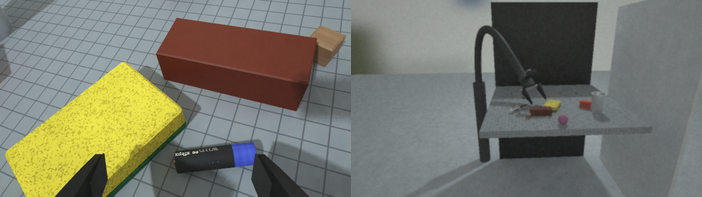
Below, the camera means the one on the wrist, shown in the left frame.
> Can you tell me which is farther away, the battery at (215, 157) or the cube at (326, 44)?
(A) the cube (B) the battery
A
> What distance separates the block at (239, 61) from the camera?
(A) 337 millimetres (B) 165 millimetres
B
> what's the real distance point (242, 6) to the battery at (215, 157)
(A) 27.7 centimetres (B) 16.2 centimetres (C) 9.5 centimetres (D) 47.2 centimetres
B
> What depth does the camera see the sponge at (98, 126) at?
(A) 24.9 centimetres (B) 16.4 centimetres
B
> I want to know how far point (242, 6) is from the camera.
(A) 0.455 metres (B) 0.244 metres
B
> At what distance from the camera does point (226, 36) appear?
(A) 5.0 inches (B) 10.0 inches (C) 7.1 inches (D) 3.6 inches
C
